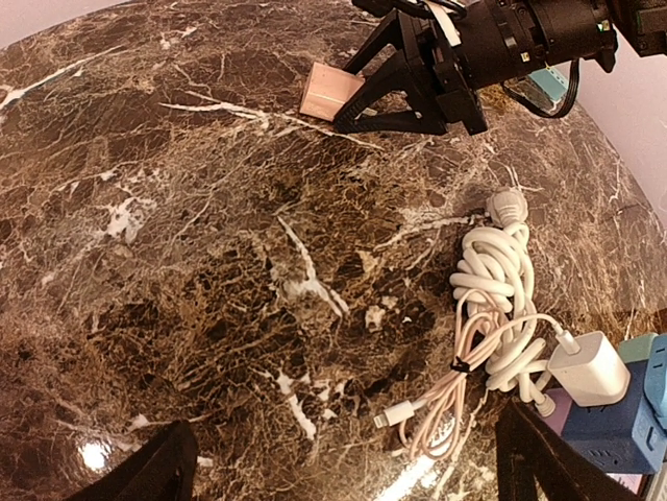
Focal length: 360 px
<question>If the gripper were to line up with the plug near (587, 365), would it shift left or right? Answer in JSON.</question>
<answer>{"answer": "right"}</answer>
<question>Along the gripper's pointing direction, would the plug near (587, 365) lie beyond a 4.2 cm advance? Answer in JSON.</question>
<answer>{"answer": true}</answer>
